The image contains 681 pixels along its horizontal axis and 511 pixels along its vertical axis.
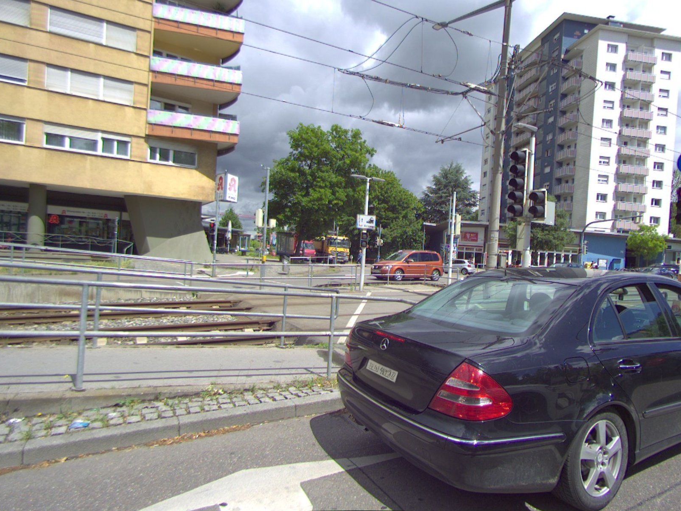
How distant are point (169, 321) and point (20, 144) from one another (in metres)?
19.3

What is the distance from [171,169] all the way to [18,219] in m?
9.20

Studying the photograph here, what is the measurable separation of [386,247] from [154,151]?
41.2 m

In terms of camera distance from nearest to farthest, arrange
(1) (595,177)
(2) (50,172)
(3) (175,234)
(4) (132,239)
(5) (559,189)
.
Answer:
(2) (50,172)
(3) (175,234)
(4) (132,239)
(1) (595,177)
(5) (559,189)

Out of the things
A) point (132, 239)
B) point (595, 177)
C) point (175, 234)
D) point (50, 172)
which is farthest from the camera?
point (595, 177)

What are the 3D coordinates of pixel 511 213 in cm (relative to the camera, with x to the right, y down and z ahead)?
(363, -86, 869)

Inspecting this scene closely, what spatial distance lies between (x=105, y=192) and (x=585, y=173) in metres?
64.3

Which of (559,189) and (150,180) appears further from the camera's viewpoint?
(559,189)

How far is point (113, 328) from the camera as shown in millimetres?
7810

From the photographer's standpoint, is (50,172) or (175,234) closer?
(50,172)

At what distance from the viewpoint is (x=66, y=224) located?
85.2 ft

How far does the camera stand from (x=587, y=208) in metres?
62.9

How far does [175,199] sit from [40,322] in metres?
17.6

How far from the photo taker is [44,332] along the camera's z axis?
24.2 ft

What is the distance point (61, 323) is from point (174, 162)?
1762cm

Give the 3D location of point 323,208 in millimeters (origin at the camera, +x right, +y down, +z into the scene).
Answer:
(-1225, -3283, 30577)

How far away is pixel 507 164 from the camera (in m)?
8.66

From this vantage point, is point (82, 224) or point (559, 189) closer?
point (82, 224)

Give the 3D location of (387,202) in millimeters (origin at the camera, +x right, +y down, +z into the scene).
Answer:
(7261, -7800, 63651)

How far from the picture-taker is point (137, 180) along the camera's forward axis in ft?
77.3

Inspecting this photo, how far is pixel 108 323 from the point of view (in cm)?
839

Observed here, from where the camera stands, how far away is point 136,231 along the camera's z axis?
2502cm

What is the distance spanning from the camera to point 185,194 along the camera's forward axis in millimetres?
24512
